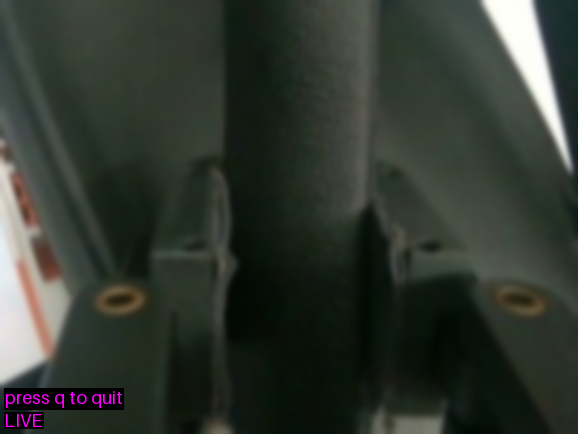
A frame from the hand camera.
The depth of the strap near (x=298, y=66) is 8.9 centimetres.
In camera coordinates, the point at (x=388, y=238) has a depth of 8.4 centimetres.
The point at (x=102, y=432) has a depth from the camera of 5.2 centimetres.
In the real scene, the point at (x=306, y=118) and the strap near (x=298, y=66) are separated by 0.8 centimetres, point to point.
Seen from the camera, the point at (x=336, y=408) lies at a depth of 9.3 centimetres.
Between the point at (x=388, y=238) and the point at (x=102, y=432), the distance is 4.7 centimetres.
